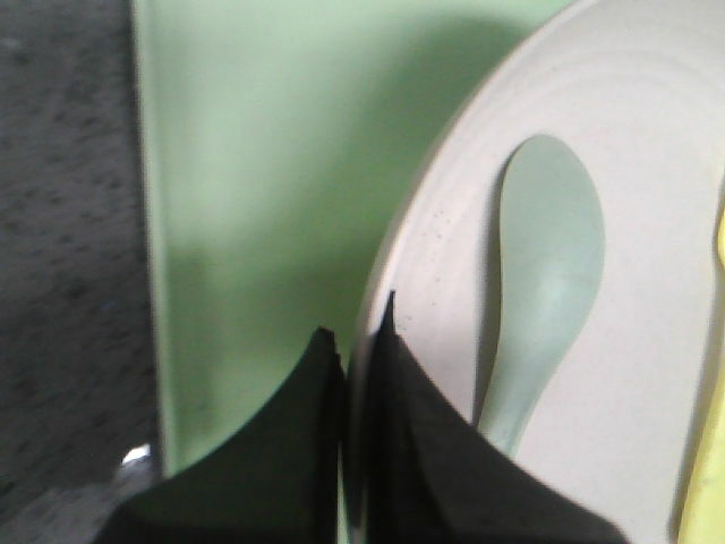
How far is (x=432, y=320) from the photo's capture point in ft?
0.523

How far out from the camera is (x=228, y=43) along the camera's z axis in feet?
0.580

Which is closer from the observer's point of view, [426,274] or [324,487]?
[324,487]

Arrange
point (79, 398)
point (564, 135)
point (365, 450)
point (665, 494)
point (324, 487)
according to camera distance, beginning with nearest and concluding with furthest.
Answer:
point (324, 487)
point (365, 450)
point (79, 398)
point (564, 135)
point (665, 494)

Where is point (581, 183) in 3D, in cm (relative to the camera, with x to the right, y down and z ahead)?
(7.3, -2.1, 18.6)

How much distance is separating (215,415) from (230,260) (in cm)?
4.6

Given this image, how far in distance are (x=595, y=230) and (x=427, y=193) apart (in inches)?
3.33

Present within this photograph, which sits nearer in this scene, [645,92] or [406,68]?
[645,92]

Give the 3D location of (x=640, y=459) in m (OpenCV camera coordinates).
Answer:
(0.102, 0.078, 0.206)

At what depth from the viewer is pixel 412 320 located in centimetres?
15.4

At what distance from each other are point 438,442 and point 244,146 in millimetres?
127

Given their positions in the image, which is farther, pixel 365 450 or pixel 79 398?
pixel 79 398

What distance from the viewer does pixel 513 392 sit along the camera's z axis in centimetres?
18.2

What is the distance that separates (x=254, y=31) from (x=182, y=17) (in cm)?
2.3

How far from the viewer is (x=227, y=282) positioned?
0.170 m

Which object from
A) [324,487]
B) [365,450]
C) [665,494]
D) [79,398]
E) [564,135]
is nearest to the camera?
[324,487]

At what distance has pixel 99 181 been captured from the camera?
0.509 feet

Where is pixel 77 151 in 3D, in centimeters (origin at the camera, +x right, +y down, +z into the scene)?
(-7.8, -2.6, 15.3)

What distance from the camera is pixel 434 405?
0.087 meters

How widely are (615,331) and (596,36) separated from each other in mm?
100

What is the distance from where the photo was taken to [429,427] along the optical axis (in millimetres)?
79

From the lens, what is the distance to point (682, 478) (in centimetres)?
21.7

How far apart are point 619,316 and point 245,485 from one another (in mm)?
173
